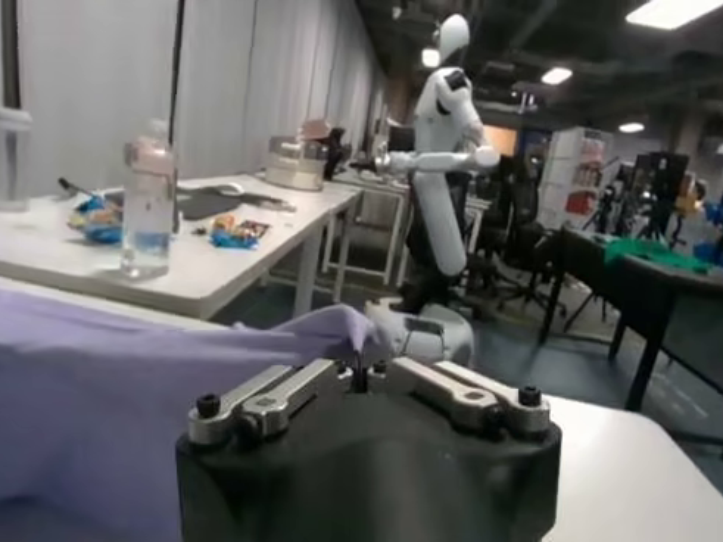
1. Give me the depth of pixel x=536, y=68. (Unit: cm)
684.8
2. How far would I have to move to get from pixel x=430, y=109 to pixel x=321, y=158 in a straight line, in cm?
57.5
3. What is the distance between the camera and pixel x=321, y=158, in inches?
93.3
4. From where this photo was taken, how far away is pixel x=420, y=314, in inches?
97.0
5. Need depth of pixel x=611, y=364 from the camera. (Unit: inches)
117.5
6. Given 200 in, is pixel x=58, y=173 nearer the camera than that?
Yep.
